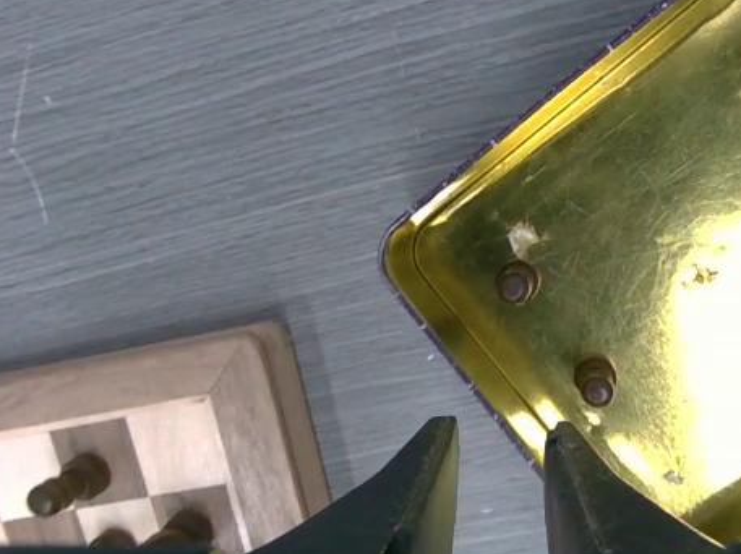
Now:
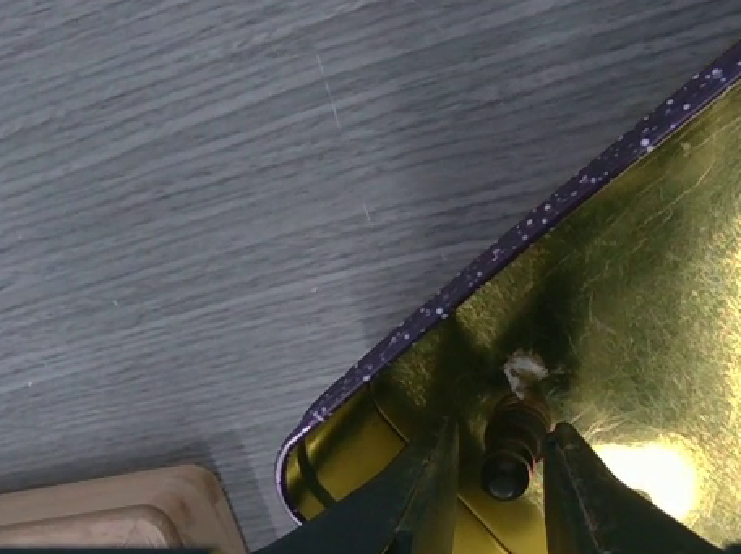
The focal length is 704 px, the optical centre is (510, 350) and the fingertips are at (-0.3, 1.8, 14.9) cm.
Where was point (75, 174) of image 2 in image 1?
[213, 103]
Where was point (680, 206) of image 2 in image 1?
[624, 127]
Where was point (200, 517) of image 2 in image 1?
[271, 367]
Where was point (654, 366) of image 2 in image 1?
[607, 235]
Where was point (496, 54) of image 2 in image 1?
[509, 34]
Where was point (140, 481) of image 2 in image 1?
[225, 339]
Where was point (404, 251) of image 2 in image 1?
[442, 161]
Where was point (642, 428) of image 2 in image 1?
[600, 279]
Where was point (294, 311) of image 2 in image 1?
[360, 203]
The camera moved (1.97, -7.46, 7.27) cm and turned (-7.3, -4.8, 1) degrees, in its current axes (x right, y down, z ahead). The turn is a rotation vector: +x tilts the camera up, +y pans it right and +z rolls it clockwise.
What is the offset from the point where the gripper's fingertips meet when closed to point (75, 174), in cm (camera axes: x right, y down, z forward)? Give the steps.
Same point in image 1: (213, 103)
Lens distortion: small
Without the rotation = (213, 103) rotated by (7.3, 4.8, -1) degrees = (261, 12)
Shift in x = 261 − 75 = 186 px
Pixels from centre = 261 − 510 = -249 px
Depth = (focal length × move right − pixels from centre × move ahead) / shift = (704 × 1.97 − (-249) × 7.27) / 186 = (1386.88 − (-1810.23)) / 186 = 3197.11 / 186 = 17.2 cm
Right of the camera ≈ -10.8 cm
Down from the camera ≈ -4.4 cm
Offset = (right, down, depth) − fingertips = (-10.8, -4.4, 17.2) − (-0.3, 1.8, 14.9) = (-10.5, -6.2, 2.3) cm
Is that point where the fingertips would close? no
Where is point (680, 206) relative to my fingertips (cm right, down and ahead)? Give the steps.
Same point in image 1: (624, 127)
Lens distortion: small
Without the rotation = (624, 127) rotated by (7.3, 4.8, -1) degrees = (688, 16)
Shift in y = 16 − 206 = -190 px
Pixels from centre = 16 − 350 = -334 px
Depth = (focal length × move down − pixels from centre × move ahead) / shift = (704 × (-7.46) − (-334) × 7.27) / (-190) = (-5251.84 − (-2428.18)) / (-190) = -2823.66 / (-190) = 14.9 cm
Right of the camera = (x − centre x) × depth / focal length = (680 − 510) × 14.9 / 704 = 3.6 cm
Down from the camera = (y − centre y) × depth / focal length = (206 − 350) × 14.9 / 704 = -3.0 cm
Offset = (right, down, depth) − fingertips = (3.6, -3.0, 14.9) − (-0.3, 1.8, 14.9) = (3.9, -4.8, 0.0) cm
Is that point where the fingertips would close? no
